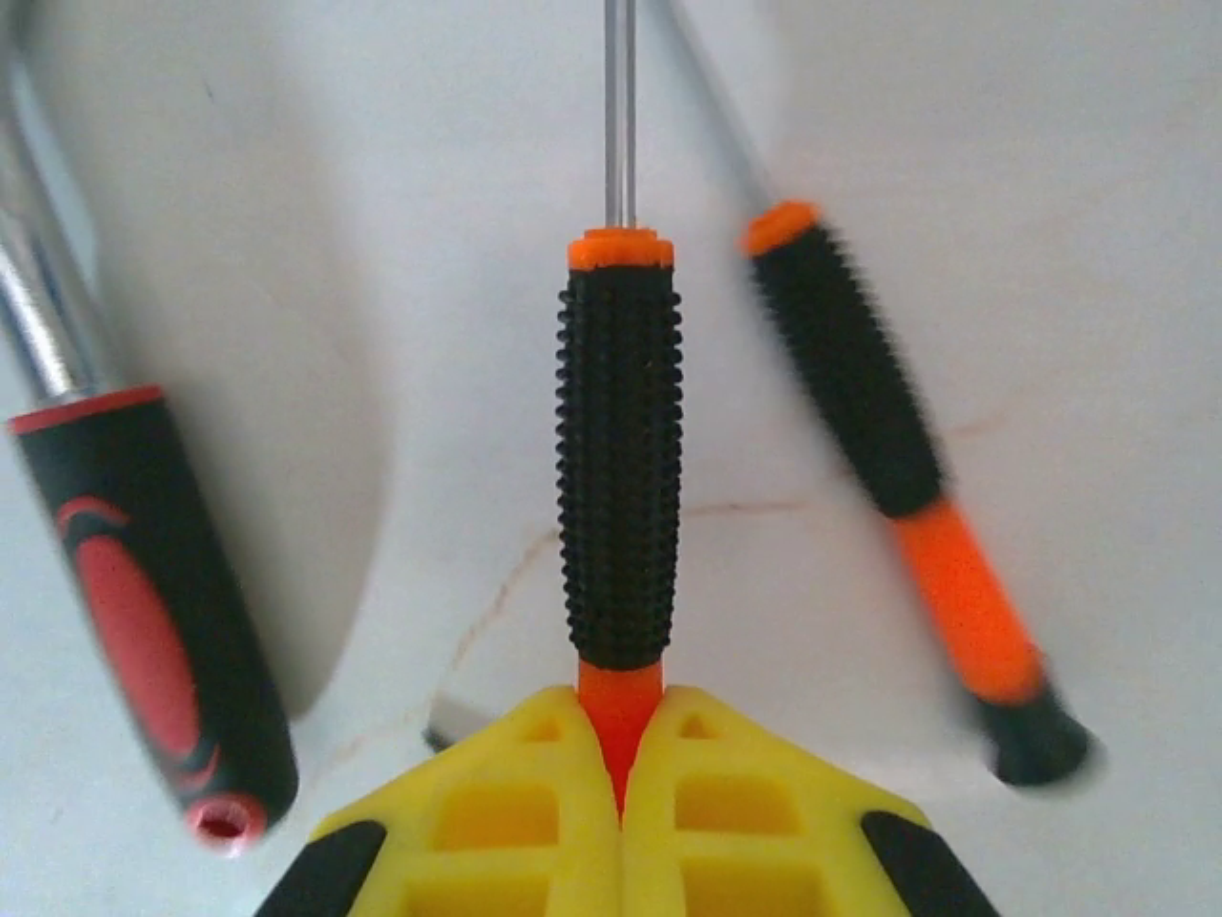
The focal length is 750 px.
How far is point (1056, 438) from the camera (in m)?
0.114
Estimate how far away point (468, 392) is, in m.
0.109
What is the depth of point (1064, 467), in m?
0.115
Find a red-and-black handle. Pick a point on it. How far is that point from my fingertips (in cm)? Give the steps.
Where the fingertips would meet: pixel (624, 737), depth ≈ 9.4 cm
Red-and-black handle: pixel (153, 612), depth ≈ 9.6 cm
Ahead = object depth - fingertip depth = 9.6 - 9.4 = 0.2 cm
Right of the fingertips ≈ -6.1 cm
Down from the fingertips ≈ -1.5 cm
Distance = sqrt(ahead^2 + right^2 + down^2) = sqrt(0.2^2 + (-6.1)^2 + (-1.5)^2) = 6.3 cm
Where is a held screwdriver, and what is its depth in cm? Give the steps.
Pixel: (619, 459)
Opposite edges: (560, 404), (680, 404)
Size in the image = 680 - 560 = 120 px
Physical size ≈ 1.3 cm
Depth = focal length * physical size / size in the image = 750 * 1.3 / 120 = 8.1 cm
